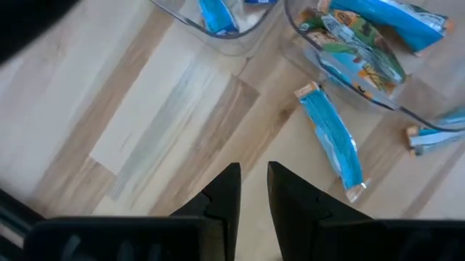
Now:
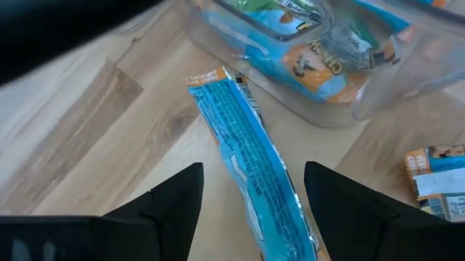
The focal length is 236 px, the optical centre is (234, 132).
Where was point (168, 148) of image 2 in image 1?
[281, 128]
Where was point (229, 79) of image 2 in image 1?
[318, 90]
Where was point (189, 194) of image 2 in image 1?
on the gripper
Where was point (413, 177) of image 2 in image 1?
[409, 137]
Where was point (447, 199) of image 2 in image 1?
[423, 146]
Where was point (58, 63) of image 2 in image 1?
[197, 77]
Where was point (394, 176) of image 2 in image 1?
[399, 135]
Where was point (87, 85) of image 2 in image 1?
[222, 91]
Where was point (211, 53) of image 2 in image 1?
[300, 67]
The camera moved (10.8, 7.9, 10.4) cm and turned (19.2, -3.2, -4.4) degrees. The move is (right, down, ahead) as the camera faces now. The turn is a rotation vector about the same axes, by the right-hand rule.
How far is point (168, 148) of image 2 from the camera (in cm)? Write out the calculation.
In image 1: (281, 128)
Lens distortion: small
With the camera's turn undone = (281, 128) rotated by (-19.2, 3.2, 4.4) degrees = (295, 215)
Shift in x = 295 - 168 = 127 px
Pixels from centre = 295 - 234 = 61 px
Depth = (focal length · move right - pixels from centre · move ahead) / shift = (236 · 10.8 - 61 · 10.4) / 127 = (2548.8 - 634.4) / 127 = 1914.4 / 127 = 15.1 cm
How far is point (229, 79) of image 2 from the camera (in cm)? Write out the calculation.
In image 1: (318, 90)
Lens distortion: small
With the camera's turn undone = (318, 90) rotated by (-19.2, 3.2, 4.4) degrees = (333, 177)
Shift in x = 333 - 229 = 104 px
Pixels from centre = 333 - 234 = 99 px
Depth = (focal length · move right - pixels from centre · move ahead) / shift = (236 · 10.8 - 99 · 10.4) / 104 = (2548.8 - 1029.6) / 104 = 1519.2 / 104 = 14.6 cm
